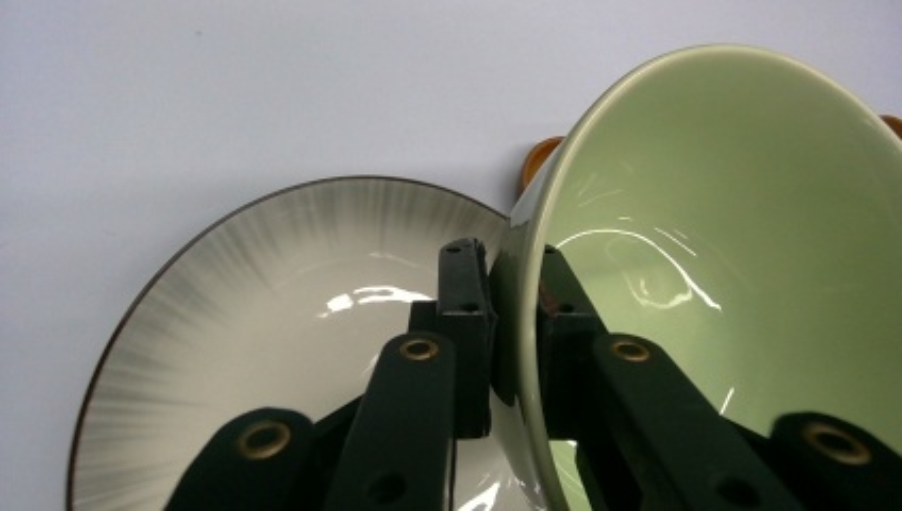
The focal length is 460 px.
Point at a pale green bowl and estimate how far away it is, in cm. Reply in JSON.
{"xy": [711, 196], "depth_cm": 14.9}
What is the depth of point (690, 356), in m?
0.159
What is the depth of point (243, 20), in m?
0.223
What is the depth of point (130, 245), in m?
0.175
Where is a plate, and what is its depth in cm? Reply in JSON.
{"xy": [258, 324], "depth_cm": 17.3}
